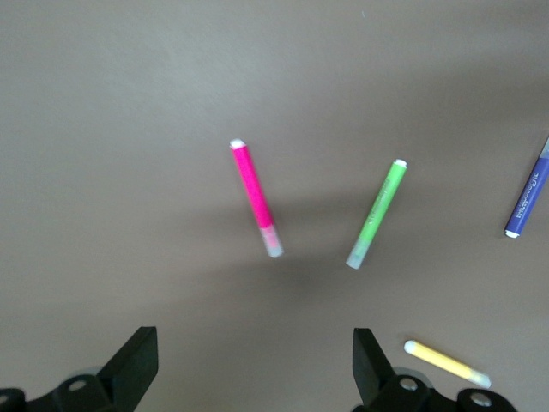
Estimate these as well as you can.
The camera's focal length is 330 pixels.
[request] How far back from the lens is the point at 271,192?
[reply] 36.9 cm
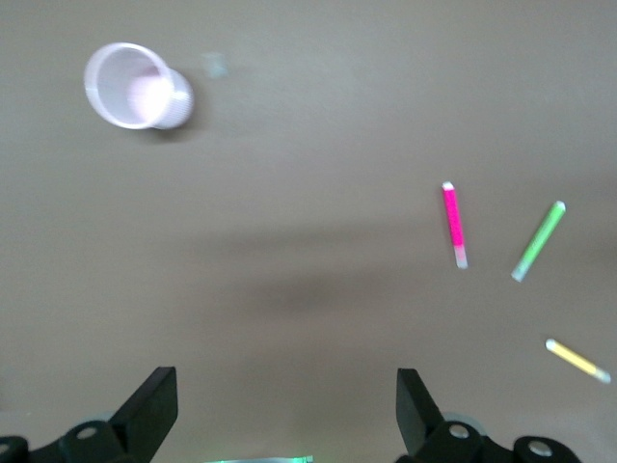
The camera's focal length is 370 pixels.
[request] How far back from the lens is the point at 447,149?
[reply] 53.5 cm
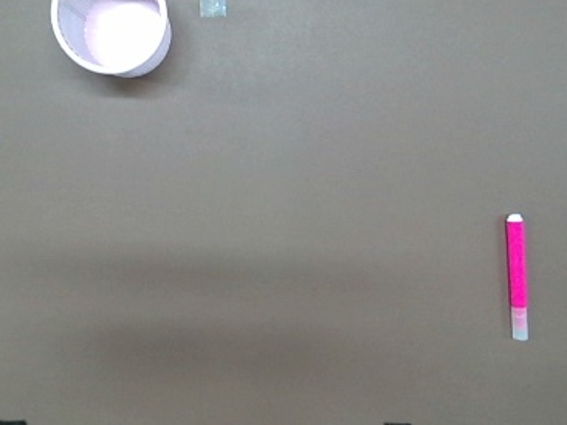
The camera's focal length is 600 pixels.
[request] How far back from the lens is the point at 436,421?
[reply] 64.7 cm
